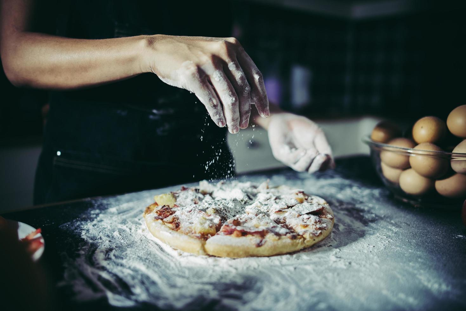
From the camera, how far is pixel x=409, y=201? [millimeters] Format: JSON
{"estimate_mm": 619}

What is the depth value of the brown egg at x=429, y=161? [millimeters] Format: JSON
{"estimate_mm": 549}

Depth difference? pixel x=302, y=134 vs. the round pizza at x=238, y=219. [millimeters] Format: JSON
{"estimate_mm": 206}

